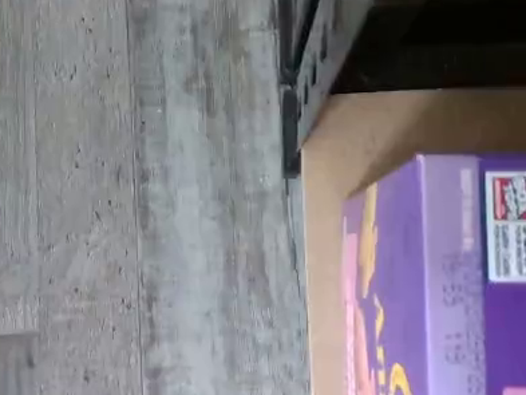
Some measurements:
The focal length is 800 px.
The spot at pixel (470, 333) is 0.275 m above the floor.
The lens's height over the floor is 0.459 m.
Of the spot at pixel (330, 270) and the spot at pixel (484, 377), the spot at pixel (484, 377) is higher.
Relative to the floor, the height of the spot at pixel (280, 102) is 0.000 m.
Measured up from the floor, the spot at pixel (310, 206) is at 0.072 m.
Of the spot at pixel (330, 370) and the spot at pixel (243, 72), the spot at pixel (330, 370) is higher.
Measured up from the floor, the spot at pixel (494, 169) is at 0.276 m.
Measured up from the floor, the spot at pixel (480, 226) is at 0.276 m.
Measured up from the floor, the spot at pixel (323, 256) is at 0.072 m.
